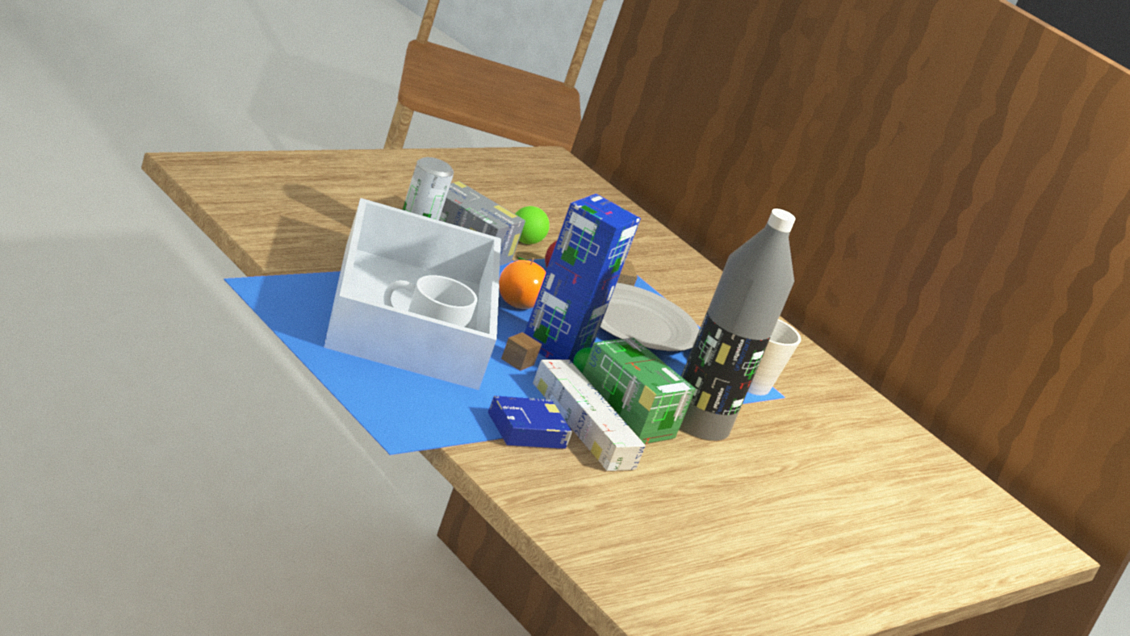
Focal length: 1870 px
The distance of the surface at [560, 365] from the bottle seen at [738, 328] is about 23 cm.
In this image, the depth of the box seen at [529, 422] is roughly 226 cm.
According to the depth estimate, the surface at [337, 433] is 378 cm from the camera.
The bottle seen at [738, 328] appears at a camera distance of 235 cm.
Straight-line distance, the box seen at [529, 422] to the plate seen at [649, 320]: 46 cm.
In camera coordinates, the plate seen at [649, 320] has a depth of 267 cm.
